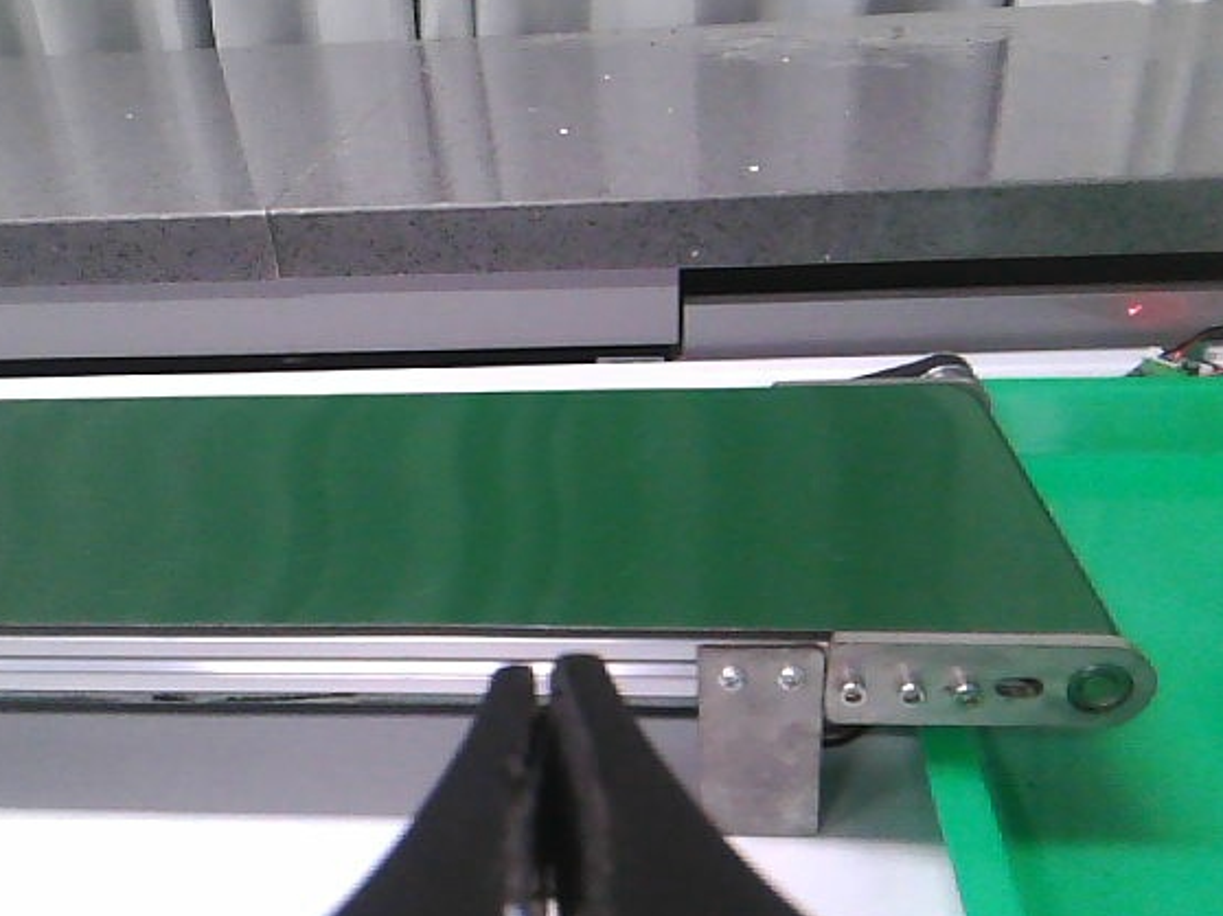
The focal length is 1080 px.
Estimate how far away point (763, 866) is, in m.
0.31
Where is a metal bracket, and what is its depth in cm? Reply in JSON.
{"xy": [766, 726], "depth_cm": 29.9}
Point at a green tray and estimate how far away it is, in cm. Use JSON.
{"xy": [1114, 825], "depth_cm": 30.9}
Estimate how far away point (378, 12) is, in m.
1.10
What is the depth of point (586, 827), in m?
0.08
